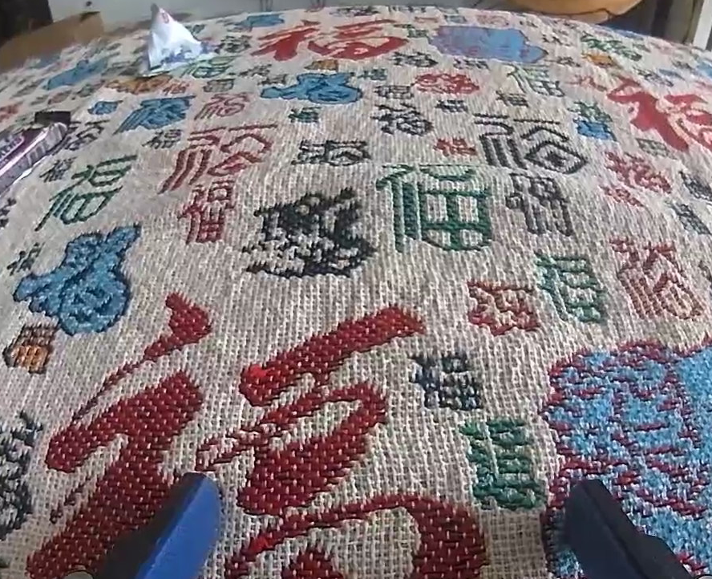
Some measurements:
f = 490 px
**Camera-to-pixel (309,309) range?**
Roughly 15.6 centimeters from the viewpoint.

**Which is at a greater distance from the camera, pixel (592,19) or pixel (302,160)?**
I think pixel (592,19).

**Can you tell me whether pixel (93,110) or pixel (675,524) is closer to the camera?**
Pixel (675,524).

**Could you estimate how far pixel (68,544) is from the camera?**
I'd say 10.2 centimeters.

